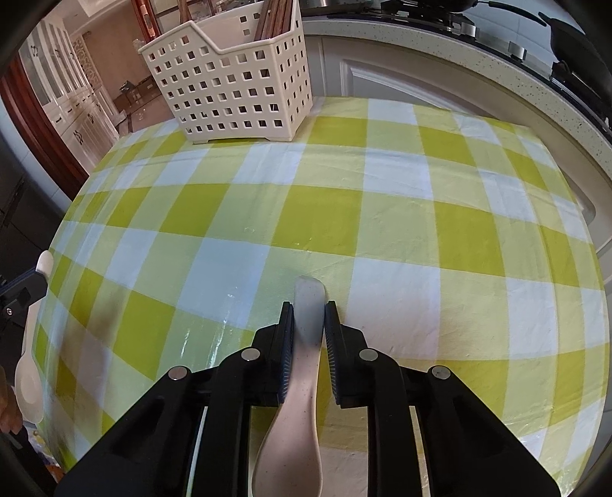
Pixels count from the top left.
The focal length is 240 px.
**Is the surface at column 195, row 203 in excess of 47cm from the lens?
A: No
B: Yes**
A

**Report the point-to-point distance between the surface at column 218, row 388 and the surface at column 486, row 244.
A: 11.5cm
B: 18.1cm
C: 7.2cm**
B

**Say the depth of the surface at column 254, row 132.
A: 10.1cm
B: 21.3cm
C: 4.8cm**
B

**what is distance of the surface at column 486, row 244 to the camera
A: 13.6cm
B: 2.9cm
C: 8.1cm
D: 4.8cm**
A

